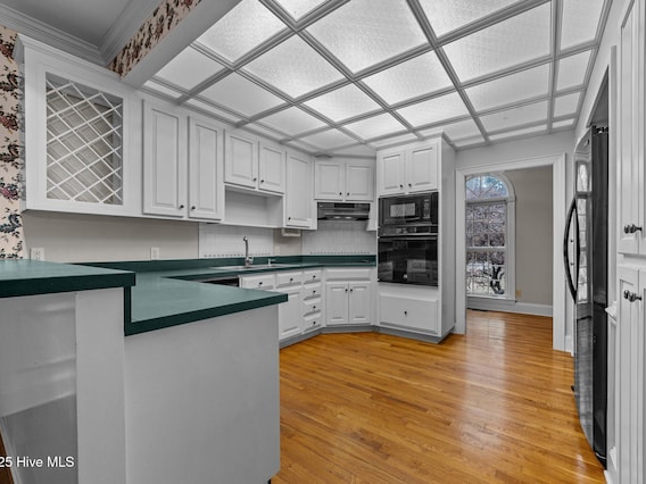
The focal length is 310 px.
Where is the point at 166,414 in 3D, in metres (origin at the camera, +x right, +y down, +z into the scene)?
(-0.50, 0.56, 1.02)

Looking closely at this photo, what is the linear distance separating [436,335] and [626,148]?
282cm

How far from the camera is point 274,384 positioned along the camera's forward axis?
54.0 inches

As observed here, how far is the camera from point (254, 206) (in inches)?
154

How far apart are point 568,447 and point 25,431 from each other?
2663 mm

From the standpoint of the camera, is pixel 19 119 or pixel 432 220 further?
pixel 432 220

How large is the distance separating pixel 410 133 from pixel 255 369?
10.1 feet

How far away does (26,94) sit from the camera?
6.44 ft

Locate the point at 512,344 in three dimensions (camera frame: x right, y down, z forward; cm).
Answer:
(219, 119, 350)

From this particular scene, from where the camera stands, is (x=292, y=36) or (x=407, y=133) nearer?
(x=292, y=36)

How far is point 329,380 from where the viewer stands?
259cm

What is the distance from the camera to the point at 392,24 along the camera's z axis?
1.77 meters

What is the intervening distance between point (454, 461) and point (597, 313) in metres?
1.07

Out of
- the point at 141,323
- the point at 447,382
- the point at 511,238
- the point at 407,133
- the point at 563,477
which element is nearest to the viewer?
the point at 141,323

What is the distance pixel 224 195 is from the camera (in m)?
3.28

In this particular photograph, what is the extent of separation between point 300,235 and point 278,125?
164 centimetres

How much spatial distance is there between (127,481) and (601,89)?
276 cm

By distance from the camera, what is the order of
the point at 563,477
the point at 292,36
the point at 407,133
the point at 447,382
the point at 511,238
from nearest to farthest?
the point at 563,477
the point at 292,36
the point at 447,382
the point at 407,133
the point at 511,238

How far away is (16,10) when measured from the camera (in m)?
2.05

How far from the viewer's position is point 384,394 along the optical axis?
231 cm

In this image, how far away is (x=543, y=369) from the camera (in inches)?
109

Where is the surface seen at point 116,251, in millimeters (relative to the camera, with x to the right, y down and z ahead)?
(-1722, 80, 2664)
